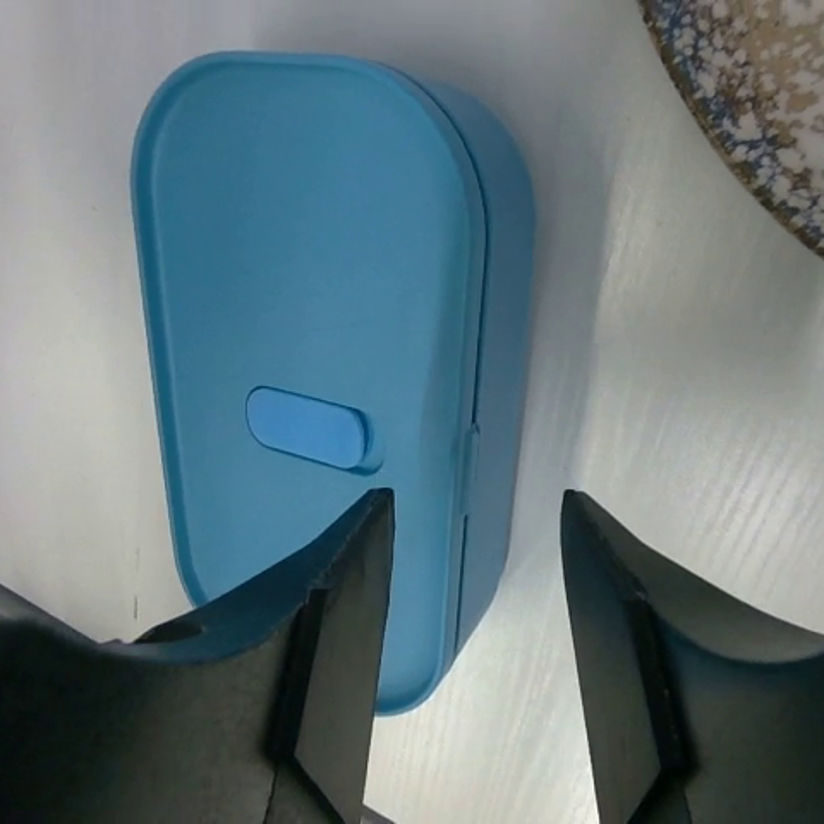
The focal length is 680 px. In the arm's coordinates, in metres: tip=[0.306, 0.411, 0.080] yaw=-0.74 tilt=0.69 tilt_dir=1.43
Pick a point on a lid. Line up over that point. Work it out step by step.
Lid: pixel (311, 218)
Spot straight below the gripper: (569, 420)
Error right in the image: about -0.051 m
Error up in the image: about 0.060 m
Image right, in the arm's axes = (cos(yaw), sin(yaw)) = (cos(-0.74), sin(-0.74)) = (0.738, -0.674)
Image up, in the arm's axes = (-sin(yaw), cos(yaw)) = (0.674, 0.738)
Move = error right * image right + error up * image up = -0.051 * (0.738, -0.674) + 0.060 * (0.674, 0.738) = (0.003, 0.079) m
Goal = tip + move = (0.306, 0.411) + (0.003, 0.079) = (0.309, 0.490) m
Length of the move = sqrt(0.003^2 + 0.079^2) = 0.079 m
Lined up before moving (within 0.02 m)? 0.079 >= 0.02, so no
